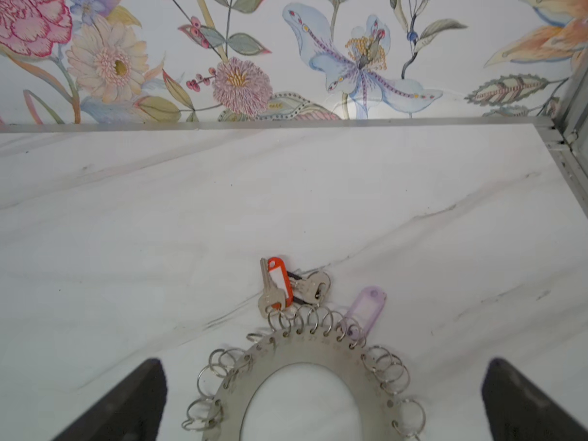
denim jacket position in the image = No denim jacket in this image.
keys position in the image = 269,300
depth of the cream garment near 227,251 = Not in frame.
